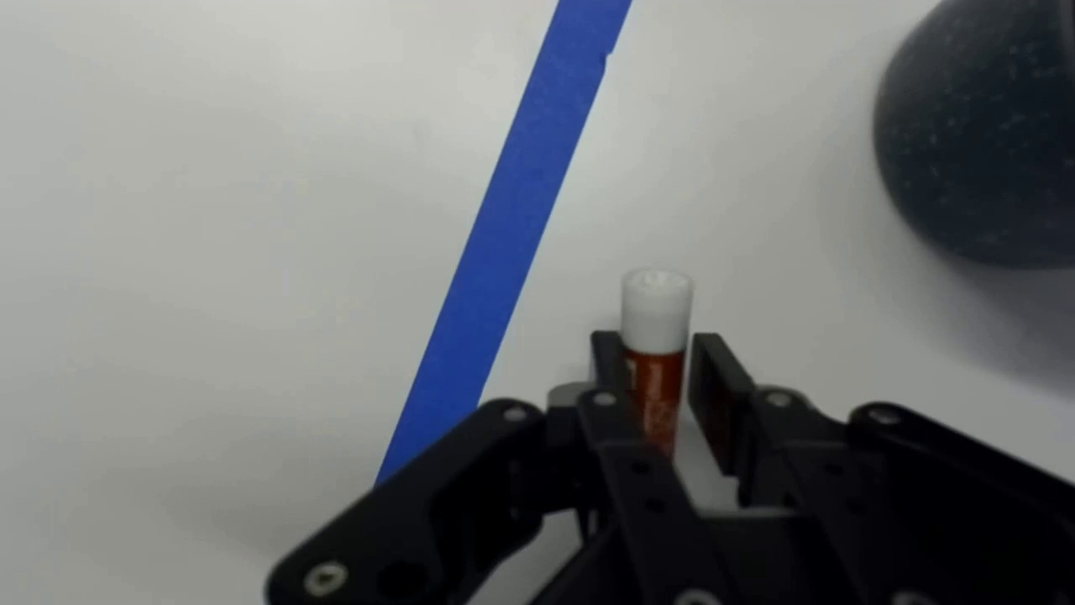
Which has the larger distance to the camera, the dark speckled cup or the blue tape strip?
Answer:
the blue tape strip
